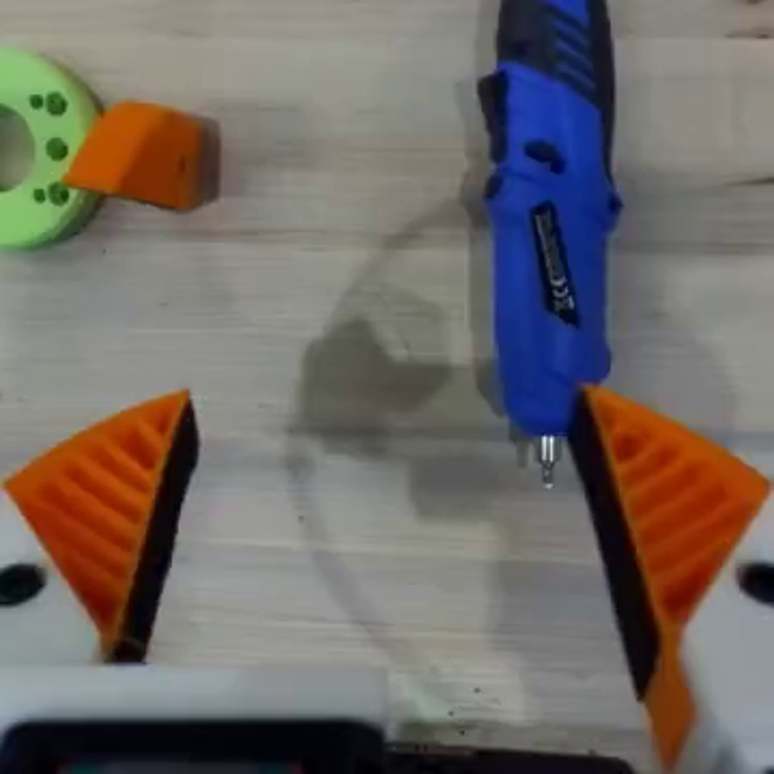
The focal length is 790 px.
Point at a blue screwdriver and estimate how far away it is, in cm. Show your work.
Location: (549, 84)
Endpoints: (495, 244), (607, 239)
Span in the image = √((607 − 495)² + (244 − 239)²) = 112 px
Physical span ≈ 4.5 cm
Depth = focal length × physical span ÷ span in the image = 790 × 4.5 ÷ 112 = 31.7 cm
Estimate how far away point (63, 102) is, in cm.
34.3
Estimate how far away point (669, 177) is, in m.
0.344
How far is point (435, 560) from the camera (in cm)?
37.6
